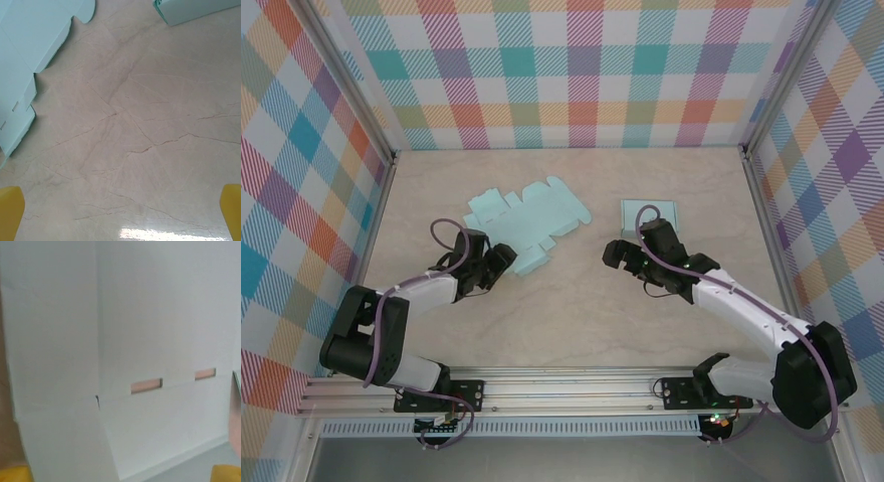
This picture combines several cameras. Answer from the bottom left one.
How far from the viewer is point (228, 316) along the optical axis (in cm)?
17.1

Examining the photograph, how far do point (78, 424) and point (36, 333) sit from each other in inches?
1.46

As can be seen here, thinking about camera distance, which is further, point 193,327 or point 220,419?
point 220,419

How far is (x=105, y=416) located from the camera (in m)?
0.122

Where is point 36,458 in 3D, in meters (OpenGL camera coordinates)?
(-0.028, -0.033, -0.094)

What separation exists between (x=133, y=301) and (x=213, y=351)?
0.214 ft

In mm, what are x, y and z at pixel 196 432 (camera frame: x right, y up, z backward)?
(44, -41, -163)

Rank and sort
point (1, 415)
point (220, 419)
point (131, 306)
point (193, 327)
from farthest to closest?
point (220, 419) > point (193, 327) > point (131, 306) > point (1, 415)

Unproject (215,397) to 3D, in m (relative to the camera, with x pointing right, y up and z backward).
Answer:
(0.057, -0.021, -0.170)

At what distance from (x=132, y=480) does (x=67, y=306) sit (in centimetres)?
8.8

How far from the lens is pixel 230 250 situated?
165 mm

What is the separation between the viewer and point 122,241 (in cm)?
11.7

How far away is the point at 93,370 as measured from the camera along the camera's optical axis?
115mm

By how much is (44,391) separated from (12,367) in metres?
0.015

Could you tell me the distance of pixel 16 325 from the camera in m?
0.094

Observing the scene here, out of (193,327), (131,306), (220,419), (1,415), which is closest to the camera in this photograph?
(1,415)

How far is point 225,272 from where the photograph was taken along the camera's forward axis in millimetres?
164

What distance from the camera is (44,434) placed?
0.099 m

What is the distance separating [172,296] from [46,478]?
9.8cm

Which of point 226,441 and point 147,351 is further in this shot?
point 226,441

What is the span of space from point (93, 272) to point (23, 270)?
0.027 m

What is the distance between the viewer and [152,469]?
14.4 cm

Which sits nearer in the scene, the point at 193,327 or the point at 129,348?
the point at 129,348
